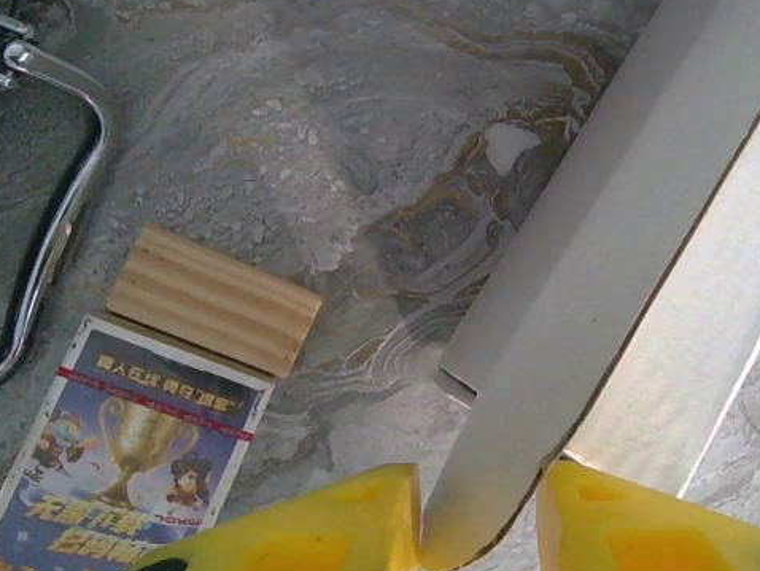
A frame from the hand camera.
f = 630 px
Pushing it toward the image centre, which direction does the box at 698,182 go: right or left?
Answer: left
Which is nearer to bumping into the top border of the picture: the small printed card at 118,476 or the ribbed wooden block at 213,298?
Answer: the ribbed wooden block
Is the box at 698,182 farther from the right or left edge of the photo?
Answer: left
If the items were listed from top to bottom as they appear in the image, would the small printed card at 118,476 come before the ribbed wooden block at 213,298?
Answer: no
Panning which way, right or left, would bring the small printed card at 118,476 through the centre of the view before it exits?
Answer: left
